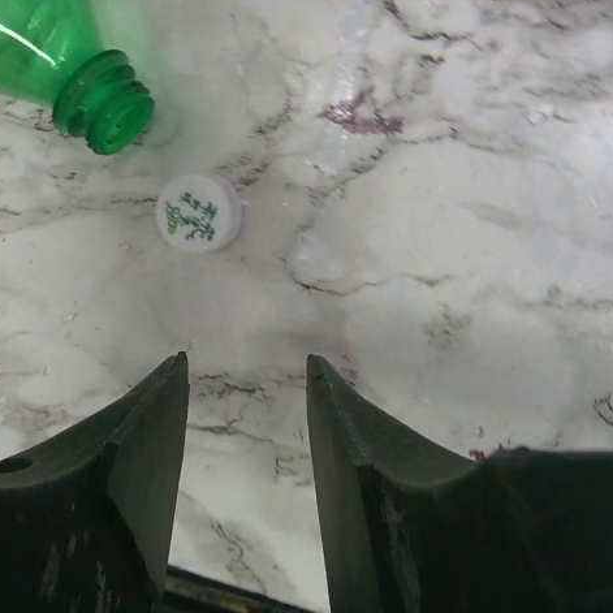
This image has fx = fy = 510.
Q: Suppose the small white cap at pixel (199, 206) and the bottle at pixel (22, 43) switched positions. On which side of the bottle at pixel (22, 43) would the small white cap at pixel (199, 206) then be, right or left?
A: left
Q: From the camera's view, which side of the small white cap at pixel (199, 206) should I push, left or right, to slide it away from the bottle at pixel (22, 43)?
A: left
